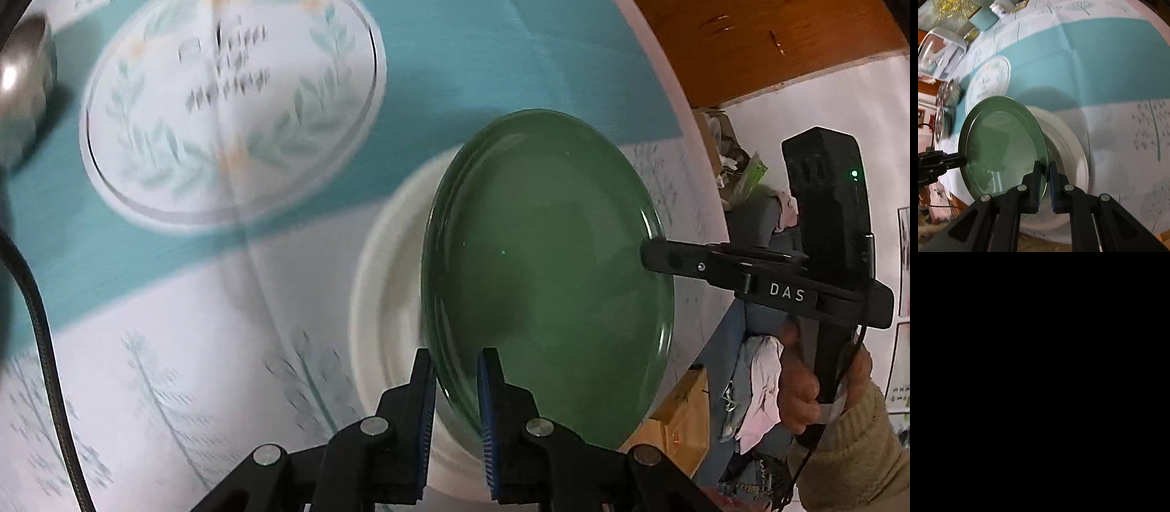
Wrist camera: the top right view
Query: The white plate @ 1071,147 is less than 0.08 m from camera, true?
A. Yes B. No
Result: B.
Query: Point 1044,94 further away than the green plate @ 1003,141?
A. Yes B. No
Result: A.
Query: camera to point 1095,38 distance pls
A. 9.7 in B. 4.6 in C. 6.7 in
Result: C.
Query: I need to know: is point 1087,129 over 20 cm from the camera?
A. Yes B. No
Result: B.
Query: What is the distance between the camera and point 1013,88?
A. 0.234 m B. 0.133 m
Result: A.
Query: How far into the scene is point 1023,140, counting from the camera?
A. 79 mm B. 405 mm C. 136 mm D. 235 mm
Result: C.
